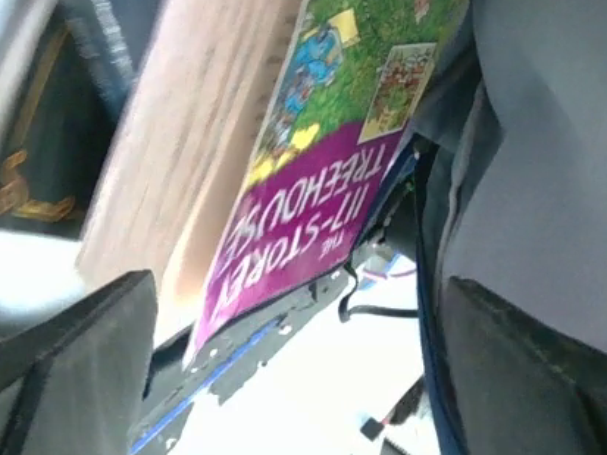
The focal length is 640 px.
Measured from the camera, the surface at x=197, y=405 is 0.440 meters away.
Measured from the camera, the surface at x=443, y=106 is 0.299 meters away.
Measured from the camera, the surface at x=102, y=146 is 0.199 meters away.
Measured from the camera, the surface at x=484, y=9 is 0.257 meters away.
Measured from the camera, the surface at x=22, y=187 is 0.183 meters away.
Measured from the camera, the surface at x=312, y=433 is 0.709 meters away.
